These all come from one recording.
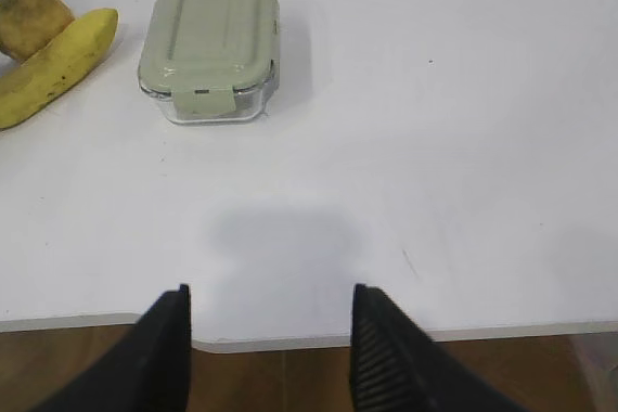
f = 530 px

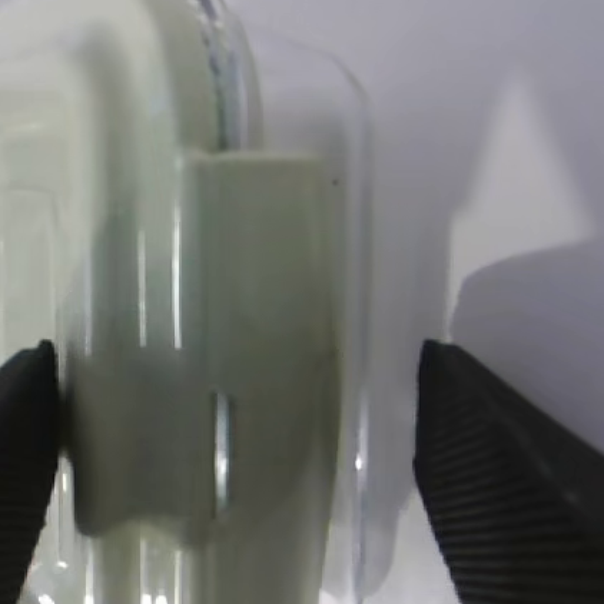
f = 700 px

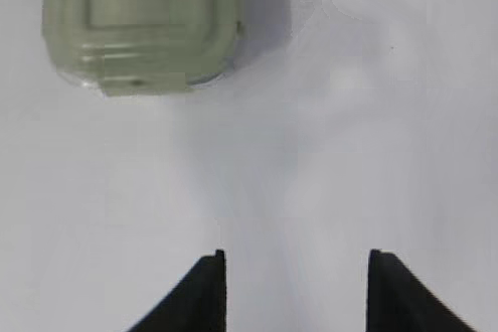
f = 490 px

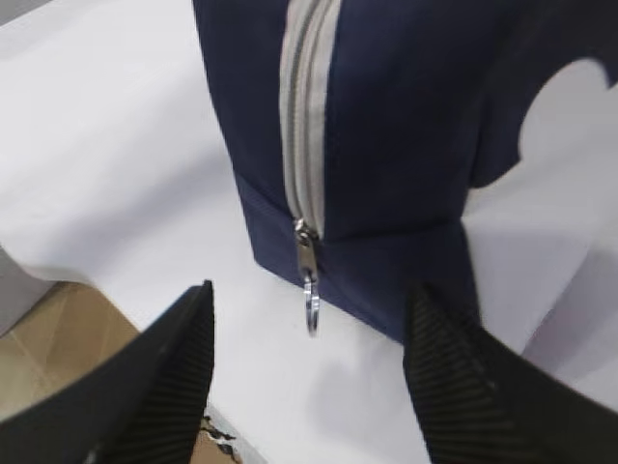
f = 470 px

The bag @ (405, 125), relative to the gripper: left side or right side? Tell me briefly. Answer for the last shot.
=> right
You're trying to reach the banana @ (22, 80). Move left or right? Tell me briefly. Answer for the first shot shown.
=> Pretty sure it's left.
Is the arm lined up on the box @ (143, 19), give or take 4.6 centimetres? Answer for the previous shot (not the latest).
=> no
